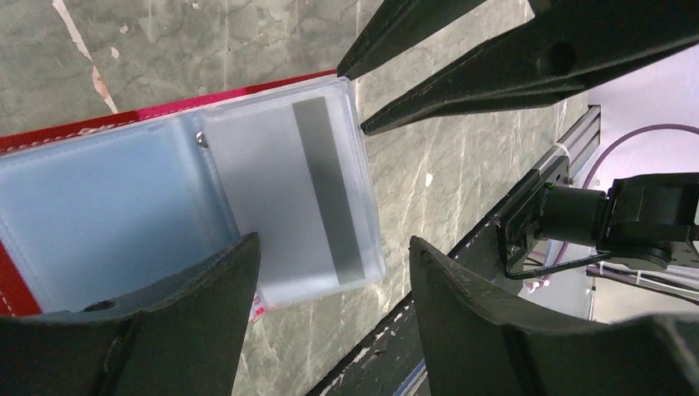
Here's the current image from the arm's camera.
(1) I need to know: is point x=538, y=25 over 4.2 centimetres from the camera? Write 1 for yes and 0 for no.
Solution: 1
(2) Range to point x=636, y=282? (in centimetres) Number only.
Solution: 62.6
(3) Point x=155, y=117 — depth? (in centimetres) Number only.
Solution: 13.1
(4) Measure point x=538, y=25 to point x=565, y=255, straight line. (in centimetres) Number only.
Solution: 52.5
